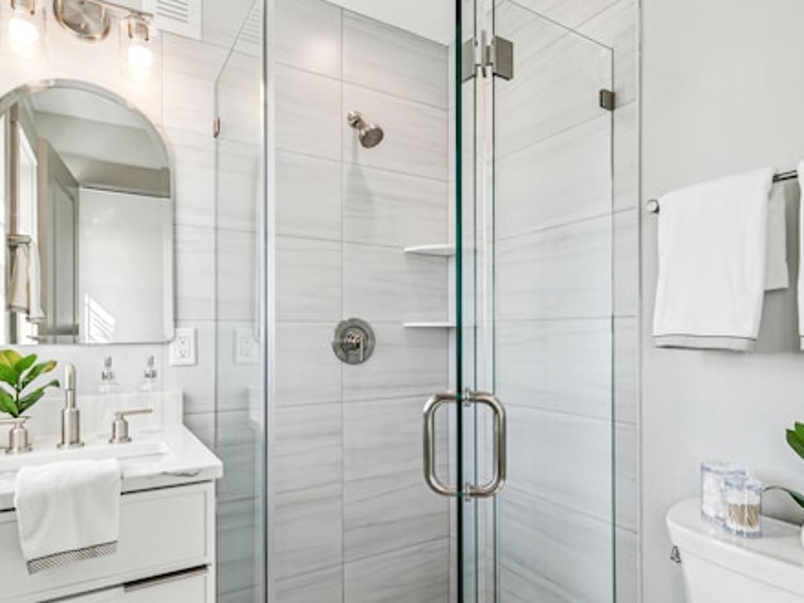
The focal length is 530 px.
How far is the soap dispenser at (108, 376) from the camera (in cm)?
167.7
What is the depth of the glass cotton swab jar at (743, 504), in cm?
111.2
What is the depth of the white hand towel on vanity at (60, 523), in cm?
111.3
